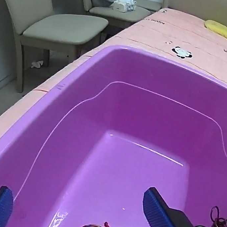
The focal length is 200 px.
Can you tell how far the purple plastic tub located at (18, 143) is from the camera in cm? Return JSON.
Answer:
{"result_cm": 16.5}
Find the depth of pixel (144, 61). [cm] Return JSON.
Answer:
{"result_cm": 33.6}
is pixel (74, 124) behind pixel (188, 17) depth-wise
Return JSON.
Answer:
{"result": false}
